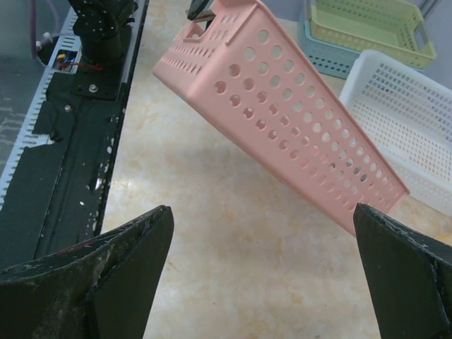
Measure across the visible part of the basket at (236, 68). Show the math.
Physical span ≈ 29.6 cm
Edges: (188, 22), (398, 201)
Span in pixels = sqrt((398 - 188)^2 + (201 - 22)^2) = 276 px
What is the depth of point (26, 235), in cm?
38.4
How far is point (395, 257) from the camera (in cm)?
10.3
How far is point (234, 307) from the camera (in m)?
0.416
